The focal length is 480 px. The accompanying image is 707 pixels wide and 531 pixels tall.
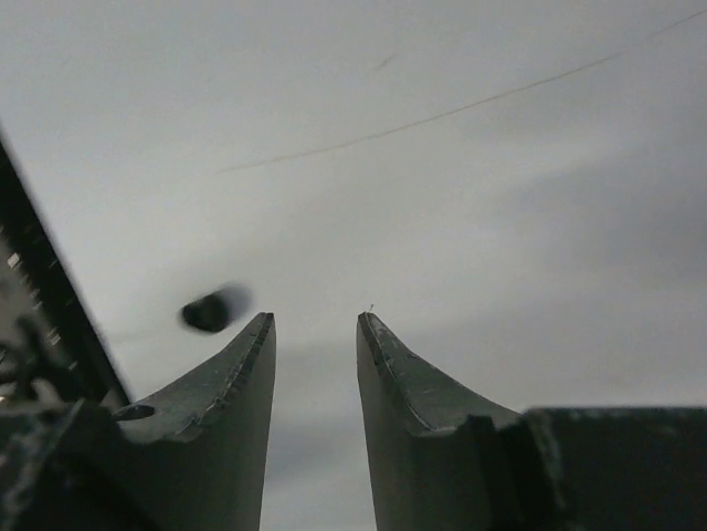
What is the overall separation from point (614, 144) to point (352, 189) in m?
0.12

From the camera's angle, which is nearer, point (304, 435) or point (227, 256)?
point (227, 256)

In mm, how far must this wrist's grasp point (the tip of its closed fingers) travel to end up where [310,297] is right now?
106

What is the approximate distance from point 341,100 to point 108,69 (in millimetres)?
107

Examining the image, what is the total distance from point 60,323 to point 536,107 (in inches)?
10.61

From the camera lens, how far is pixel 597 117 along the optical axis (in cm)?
22.6

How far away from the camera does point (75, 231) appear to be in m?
0.23

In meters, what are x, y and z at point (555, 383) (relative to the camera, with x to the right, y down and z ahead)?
(0.115, 0.068, 0.281)

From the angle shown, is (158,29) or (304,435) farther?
(304,435)

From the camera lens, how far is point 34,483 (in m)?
0.03

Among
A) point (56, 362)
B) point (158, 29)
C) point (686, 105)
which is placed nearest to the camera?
point (158, 29)

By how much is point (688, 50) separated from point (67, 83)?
0.28m

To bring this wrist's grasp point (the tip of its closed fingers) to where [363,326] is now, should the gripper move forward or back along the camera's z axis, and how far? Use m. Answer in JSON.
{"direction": "back", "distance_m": 0.020}

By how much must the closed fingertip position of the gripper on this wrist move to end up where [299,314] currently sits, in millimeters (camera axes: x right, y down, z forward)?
(-18, 9, 109)

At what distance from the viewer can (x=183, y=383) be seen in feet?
0.29

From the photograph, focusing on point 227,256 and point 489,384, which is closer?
point 227,256

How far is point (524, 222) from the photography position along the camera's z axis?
24.3cm

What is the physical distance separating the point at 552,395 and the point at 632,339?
5.3cm

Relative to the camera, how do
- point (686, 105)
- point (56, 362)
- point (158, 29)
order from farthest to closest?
point (56, 362) > point (686, 105) > point (158, 29)

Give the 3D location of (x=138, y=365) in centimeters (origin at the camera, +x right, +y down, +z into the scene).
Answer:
(-12.5, 5.8, 26.5)

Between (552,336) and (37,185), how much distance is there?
28.1cm

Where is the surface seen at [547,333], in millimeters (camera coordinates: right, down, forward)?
(105, 37, 268)

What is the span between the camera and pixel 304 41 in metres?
0.21

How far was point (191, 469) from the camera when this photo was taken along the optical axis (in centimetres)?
5.0

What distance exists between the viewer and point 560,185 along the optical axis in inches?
9.34

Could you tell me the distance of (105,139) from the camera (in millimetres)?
218

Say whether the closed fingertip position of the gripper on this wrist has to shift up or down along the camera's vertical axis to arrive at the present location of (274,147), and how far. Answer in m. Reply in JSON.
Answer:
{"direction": "up", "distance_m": 0.074}
